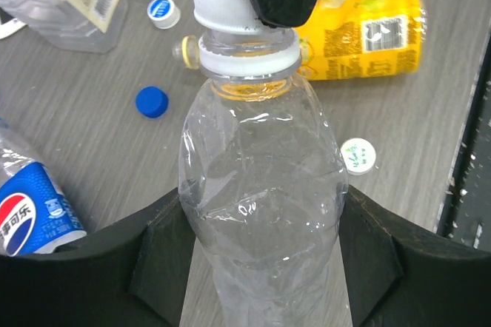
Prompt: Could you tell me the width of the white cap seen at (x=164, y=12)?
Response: 3.0 cm

